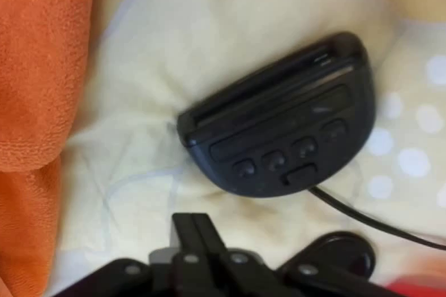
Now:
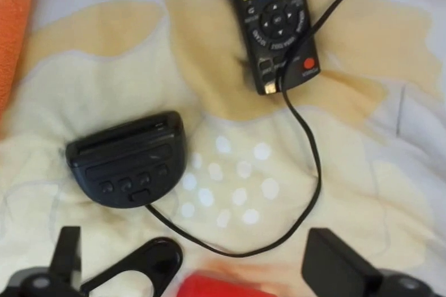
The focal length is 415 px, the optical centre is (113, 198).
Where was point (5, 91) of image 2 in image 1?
[80, 53]
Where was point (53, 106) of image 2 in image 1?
[151, 64]
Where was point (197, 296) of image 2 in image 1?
out of view
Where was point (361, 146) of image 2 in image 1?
out of view
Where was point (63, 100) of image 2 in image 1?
[164, 51]
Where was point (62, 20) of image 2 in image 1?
out of view
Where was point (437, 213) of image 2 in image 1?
out of view
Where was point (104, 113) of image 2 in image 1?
[228, 59]
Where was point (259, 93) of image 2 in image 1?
out of view
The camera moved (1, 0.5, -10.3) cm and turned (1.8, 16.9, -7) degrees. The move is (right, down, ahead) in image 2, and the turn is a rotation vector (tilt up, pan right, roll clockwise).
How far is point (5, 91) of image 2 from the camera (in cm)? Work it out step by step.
In image 1: (80, 53)
Lens distortion: small
Without the rotation = (80, 53) rotated by (-1.8, -16.9, 7) degrees = (-30, 48)
Parallax in y = 48 - 91 = -43 px
Pixels from centre = 48 - 198 = -150 px
Depth = (focal length · move down - pixels from centre · move ahead) / parallax = (415 · 0.5 - (-150) · (-10.3)) / (-43) = (207.5 - 1545) / (-43) = -1337.5 / (-43) = 31.1 cm
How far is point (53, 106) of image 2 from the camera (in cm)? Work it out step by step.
In image 1: (151, 64)
Lens distortion: small
Without the rotation = (151, 64) rotated by (-1.8, -16.9, 7) degrees = (43, 75)
Parallax in y = 75 - 106 = -31 px
Pixels from centre = 75 - 198 = -123 px
Depth = (focal length · move down - pixels from centre · move ahead) / parallax = (415 · 0.5 - (-123) · (-10.3)) / (-31) = (207.5 - 1266.9) / (-31) = -1059.4 / (-31) = 34.2 cm
